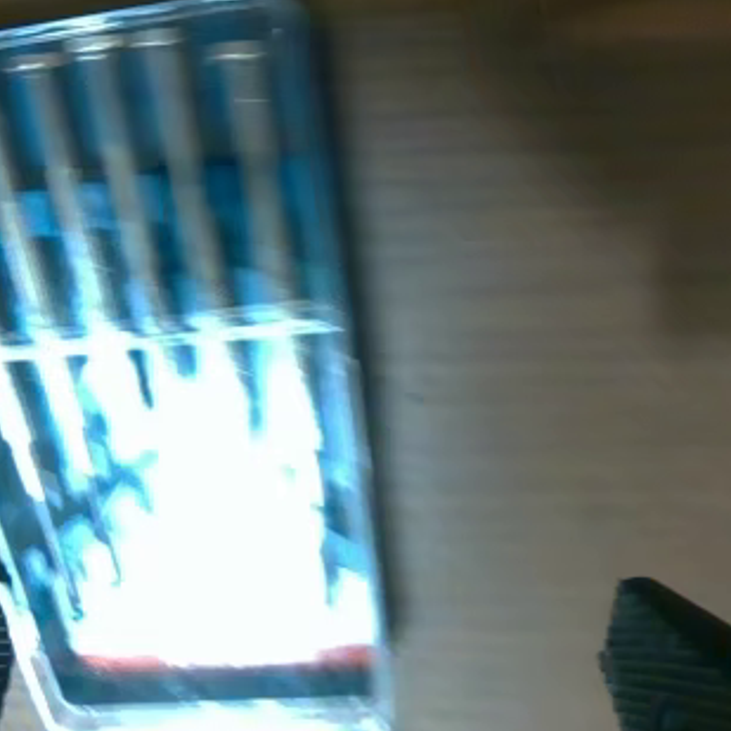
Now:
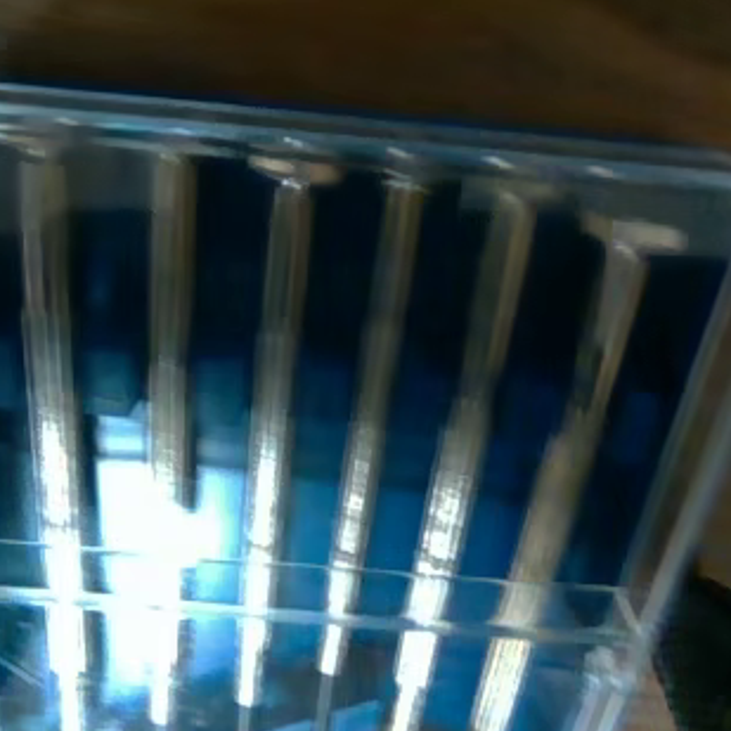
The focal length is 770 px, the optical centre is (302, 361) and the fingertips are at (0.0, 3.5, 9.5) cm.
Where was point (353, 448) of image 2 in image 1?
[124, 234]
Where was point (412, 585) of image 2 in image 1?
[193, 314]
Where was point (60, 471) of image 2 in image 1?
out of view
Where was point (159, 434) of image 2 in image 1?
[12, 247]
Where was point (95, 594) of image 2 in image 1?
[9, 349]
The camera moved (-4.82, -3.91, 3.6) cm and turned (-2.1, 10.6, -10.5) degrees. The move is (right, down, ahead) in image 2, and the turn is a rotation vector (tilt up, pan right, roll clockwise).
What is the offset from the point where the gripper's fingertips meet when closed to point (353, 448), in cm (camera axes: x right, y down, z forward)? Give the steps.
Same point in image 1: (124, 234)
Lens distortion: small
With the camera's turn undone = (124, 234) rotated by (2.1, -10.6, 10.5) degrees = (-4, 150)
Disparity in x = -4 - 353 = -357 px
Pixels from centre = -4 - 302 = -306 px
Depth = (focal length * move right - pixels from centre * move ahead) / disparity = (770 * (-4.82) - (-306) * 3.6) / (-357) = (-3711.4 - (-1101.6)) / (-357) = -2609.8 / (-357) = 7.3 cm
Right of the camera = (x - centre x) * depth / focal length = (353 - 302) * 7.3 / 770 = 0.5 cm
Down from the camera = (y - centre y) * depth / focal length = (448 - 361) * 7.3 / 770 = 0.8 cm
From the fingertips = (right, down, depth) - fingertips = (0.5, 0.8, 7.3) - (0.0, 3.5, 9.5) = (0.5, -2.7, -2.2) cm
Between the fingers? no
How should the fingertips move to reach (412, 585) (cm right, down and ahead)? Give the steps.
Same point in image 1: (193, 314)
Lens distortion: small
With the camera's turn undone = (193, 314) rotated by (2.1, -10.6, 10.5) degrees = (56, 250)
Disparity in x = 56 - 412 = -356 px
Pixels from centre = 56 - 302 = -246 px
Depth = (focal length * move right - pixels from centre * move ahead) / disparity = (770 * (-4.82) - (-246) * 3.6) / (-356) = (-3711.4 - (-885.6)) / (-356) = -2825.8 / (-356) = 7.9 cm
Right of the camera = (x - centre x) * depth / focal length = (412 - 302) * 7.9 / 770 = 1.1 cm
Down from the camera = (y - centre y) * depth / focal length = (585 - 361) * 7.9 / 770 = 2.3 cm
From the fingertips = (right, down, depth) - fingertips = (1.1, 2.3, 7.9) - (0.0, 3.5, 9.5) = (1.1, -1.2, -1.6) cm
Between the fingers? maybe
